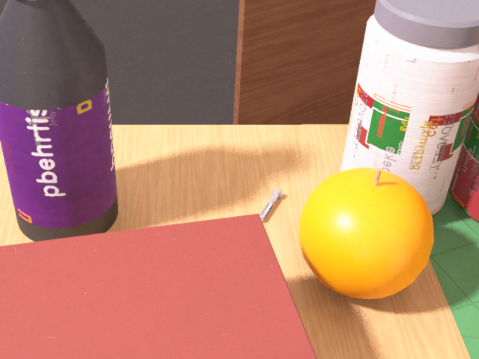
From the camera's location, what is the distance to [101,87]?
1.160 feet

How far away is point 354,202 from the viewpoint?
13.40 inches

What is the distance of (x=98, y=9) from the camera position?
2.479 meters

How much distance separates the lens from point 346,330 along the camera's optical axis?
357 millimetres

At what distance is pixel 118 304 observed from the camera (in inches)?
11.34

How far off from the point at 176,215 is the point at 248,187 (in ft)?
0.181

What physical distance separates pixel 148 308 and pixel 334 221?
0.107 metres

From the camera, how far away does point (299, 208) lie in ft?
1.422

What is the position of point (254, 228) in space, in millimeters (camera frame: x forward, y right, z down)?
(330, 8, 24)

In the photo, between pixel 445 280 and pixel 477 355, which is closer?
pixel 477 355

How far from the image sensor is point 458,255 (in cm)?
40.7

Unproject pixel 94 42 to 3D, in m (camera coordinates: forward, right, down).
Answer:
(0.346, -0.074, -0.071)

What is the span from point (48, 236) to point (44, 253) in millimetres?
84

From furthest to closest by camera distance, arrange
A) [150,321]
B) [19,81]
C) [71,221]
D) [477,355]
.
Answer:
[71,221] > [477,355] > [19,81] > [150,321]

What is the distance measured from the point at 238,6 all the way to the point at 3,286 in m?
2.375

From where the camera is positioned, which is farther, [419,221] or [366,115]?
[366,115]

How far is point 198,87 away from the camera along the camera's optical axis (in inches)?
81.80
